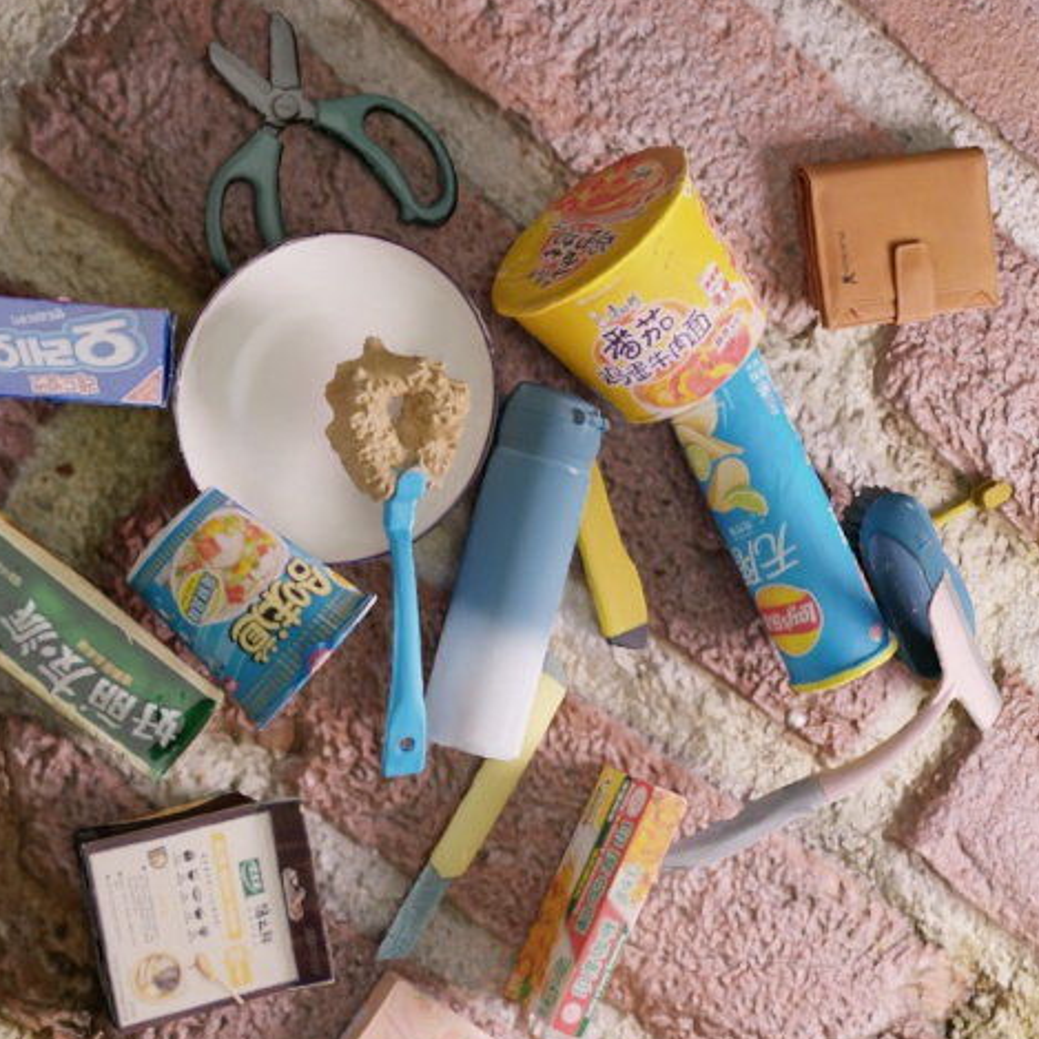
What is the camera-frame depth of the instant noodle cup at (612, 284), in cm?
118.5
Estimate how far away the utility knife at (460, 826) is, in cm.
123.1
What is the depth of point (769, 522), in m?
1.212
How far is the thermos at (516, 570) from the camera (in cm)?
119.8
